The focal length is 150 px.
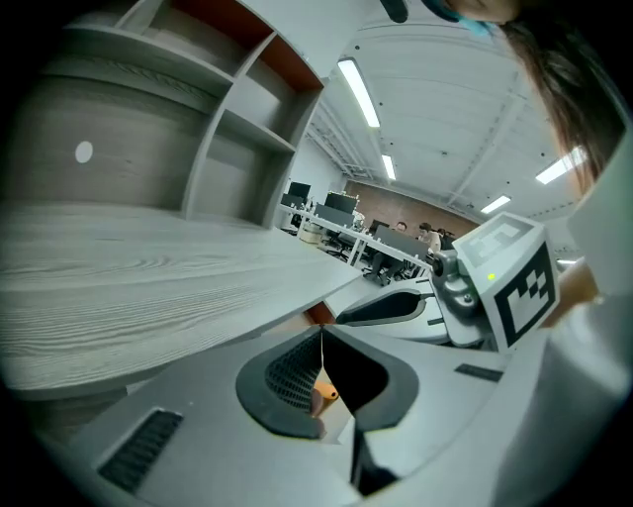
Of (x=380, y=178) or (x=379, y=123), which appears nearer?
(x=379, y=123)

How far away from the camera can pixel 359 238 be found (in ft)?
7.56

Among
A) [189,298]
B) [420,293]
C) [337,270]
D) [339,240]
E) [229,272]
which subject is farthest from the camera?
[339,240]

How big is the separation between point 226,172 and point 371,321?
53.2cm

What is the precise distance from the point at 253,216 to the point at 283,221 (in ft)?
11.26

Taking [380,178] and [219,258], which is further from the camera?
[380,178]

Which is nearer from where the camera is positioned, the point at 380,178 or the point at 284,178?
the point at 284,178

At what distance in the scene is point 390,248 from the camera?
2.06 m

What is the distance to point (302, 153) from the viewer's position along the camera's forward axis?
341.3 cm

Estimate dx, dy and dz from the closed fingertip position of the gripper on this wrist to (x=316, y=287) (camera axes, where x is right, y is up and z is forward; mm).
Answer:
(-9, 2, 108)

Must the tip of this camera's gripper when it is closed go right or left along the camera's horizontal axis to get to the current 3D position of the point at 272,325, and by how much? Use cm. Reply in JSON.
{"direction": "left", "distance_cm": 5.0}

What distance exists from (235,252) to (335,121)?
3.35 metres

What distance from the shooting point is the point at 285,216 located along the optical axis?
12.443ft

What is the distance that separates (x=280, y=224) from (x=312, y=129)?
249.3cm

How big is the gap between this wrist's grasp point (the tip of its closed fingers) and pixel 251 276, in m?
0.12

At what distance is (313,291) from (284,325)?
134 mm

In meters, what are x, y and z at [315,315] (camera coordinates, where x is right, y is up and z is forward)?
(-0.007, -0.152, 0.348)

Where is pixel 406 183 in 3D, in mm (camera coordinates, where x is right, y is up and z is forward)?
(2799, 2182, 4053)

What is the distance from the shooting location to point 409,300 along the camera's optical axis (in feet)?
0.46

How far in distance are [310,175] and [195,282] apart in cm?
438.1

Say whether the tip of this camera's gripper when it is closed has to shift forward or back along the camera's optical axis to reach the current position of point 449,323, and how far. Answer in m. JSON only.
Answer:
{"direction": "back", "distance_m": 0.031}

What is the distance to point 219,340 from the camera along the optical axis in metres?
0.09

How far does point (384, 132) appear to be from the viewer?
2331 mm

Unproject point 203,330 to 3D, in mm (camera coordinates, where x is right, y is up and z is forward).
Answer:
(-83, -56, 85)

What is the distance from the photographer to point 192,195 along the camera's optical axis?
261mm

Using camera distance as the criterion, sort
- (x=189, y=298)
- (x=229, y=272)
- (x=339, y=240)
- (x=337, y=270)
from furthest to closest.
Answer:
(x=339, y=240)
(x=337, y=270)
(x=229, y=272)
(x=189, y=298)

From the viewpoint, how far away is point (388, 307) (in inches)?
6.12
